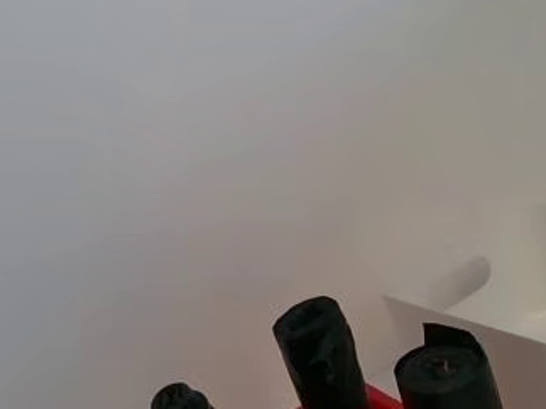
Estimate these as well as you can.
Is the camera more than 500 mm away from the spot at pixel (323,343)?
No

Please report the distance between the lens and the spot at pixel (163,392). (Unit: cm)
37.1

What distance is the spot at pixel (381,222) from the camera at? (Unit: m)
0.608

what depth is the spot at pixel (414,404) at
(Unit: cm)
30.2

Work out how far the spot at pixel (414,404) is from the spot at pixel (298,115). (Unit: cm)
31.0

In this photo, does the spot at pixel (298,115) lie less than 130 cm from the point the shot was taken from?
Yes

